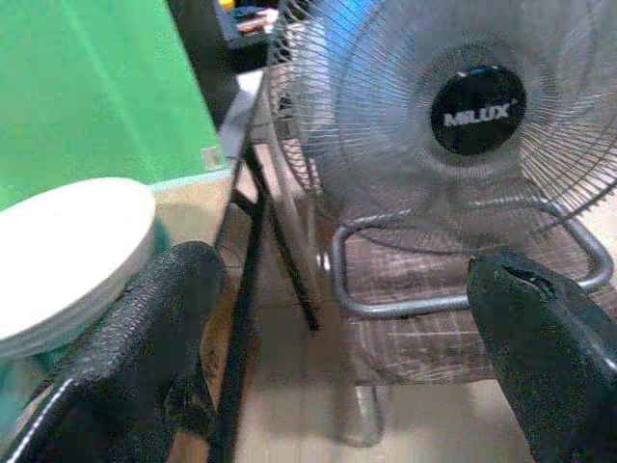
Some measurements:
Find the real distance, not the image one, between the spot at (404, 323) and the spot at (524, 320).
19.4 in.
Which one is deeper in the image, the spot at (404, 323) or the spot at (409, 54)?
The spot at (404, 323).
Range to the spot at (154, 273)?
3.0 in.
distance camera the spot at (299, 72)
15.4 in.
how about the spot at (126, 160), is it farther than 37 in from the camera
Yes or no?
No.
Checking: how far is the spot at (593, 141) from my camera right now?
15.4 in.
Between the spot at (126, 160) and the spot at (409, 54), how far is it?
11.7 in.
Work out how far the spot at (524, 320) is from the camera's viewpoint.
3.0 in.
